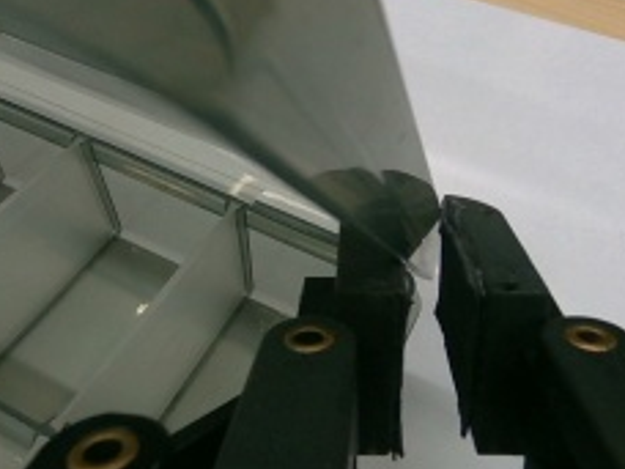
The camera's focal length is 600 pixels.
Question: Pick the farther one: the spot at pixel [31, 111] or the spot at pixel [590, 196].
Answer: the spot at pixel [590, 196]

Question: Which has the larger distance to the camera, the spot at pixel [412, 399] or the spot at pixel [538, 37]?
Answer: the spot at pixel [538, 37]

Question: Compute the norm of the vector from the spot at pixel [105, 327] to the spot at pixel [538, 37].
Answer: about 22.3 cm

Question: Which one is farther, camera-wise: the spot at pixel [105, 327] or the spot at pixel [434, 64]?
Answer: the spot at pixel [434, 64]

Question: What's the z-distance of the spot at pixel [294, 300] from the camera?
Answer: about 17.1 cm

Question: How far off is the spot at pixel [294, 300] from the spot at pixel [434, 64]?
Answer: about 13.8 cm

